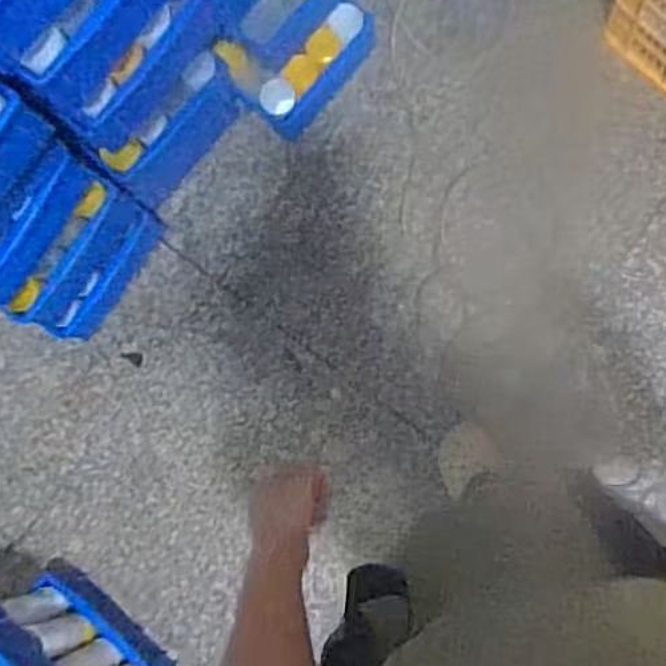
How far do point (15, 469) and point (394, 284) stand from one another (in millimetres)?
752

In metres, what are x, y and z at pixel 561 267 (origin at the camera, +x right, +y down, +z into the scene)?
(0.415, -0.119, 1.302)

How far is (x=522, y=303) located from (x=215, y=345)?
0.568 m

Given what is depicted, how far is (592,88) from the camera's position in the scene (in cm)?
132.0

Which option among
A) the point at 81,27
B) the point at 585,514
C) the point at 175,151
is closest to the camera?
the point at 81,27

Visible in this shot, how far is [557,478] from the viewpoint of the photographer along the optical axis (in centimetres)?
125.5

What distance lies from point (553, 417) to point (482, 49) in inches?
27.89

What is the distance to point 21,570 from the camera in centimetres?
139.9

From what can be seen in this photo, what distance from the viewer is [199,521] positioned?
1368 mm

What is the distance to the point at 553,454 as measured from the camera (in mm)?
1261

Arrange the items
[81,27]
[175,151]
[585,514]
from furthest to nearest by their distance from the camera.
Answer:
[175,151]
[585,514]
[81,27]

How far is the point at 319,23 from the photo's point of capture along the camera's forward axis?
4.381 ft

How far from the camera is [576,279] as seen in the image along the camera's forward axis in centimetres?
128.9

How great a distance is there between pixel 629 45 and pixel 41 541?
4.512ft

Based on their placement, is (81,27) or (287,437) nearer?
(81,27)

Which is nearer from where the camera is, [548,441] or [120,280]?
[548,441]

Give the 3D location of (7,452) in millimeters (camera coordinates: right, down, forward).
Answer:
(-567, 211, 1445)

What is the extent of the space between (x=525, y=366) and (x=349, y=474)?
0.367 metres

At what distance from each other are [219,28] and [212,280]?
43.9 cm

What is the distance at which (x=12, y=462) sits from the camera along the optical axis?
56.67 inches

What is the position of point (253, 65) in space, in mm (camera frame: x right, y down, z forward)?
(-128, -466, 1333)

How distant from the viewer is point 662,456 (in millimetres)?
1241
